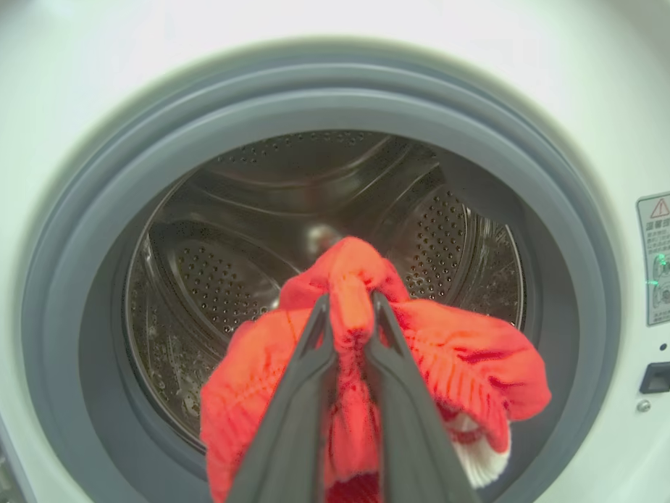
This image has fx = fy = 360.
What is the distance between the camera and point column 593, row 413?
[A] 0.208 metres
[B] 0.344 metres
A
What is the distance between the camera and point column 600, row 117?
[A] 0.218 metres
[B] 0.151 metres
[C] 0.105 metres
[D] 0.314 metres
B
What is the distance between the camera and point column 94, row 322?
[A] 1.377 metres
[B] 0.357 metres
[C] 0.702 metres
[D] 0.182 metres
D
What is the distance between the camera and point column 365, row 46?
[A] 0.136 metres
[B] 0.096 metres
A
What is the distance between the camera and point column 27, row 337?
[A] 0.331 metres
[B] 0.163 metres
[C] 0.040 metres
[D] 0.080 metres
B
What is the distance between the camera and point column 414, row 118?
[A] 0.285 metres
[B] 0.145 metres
B
